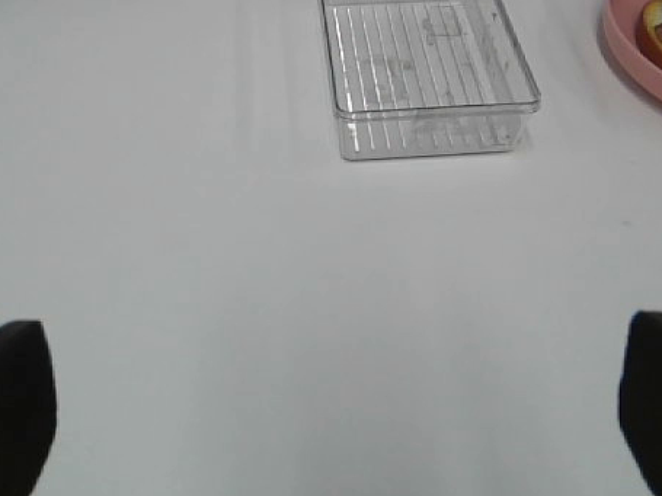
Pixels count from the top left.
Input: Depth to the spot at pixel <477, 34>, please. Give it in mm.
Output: About 547 mm
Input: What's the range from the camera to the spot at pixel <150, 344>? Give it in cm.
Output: About 39.8 cm
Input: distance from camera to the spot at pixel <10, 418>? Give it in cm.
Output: About 10.8 cm
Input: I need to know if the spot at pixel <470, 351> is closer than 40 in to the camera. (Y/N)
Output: Y
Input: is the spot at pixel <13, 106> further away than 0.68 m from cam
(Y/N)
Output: N
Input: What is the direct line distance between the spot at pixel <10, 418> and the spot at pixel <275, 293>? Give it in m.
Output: About 0.310 m
